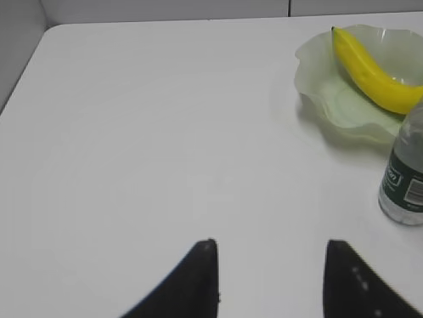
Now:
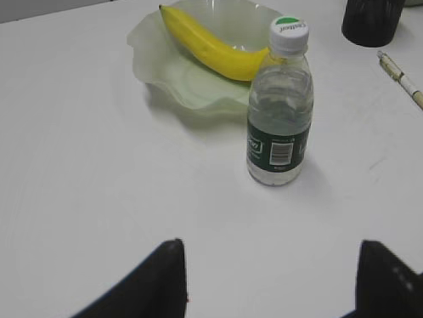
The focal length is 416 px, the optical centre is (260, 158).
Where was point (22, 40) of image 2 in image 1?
[208, 37]
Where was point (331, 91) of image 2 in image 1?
out of view
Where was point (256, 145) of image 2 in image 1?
[395, 177]
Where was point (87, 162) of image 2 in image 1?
[234, 153]
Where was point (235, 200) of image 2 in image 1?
[358, 225]
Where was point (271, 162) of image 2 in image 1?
[405, 199]
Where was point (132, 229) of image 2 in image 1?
[256, 222]
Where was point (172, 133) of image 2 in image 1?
[312, 146]
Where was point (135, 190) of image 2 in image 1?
[267, 188]
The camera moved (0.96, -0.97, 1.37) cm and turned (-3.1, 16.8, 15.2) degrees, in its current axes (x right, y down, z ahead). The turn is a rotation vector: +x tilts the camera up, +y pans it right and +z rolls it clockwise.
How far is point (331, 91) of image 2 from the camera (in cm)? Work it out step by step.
Match in image 1: out of view, so can't triangulate
Depth by eye: about 54.0 cm
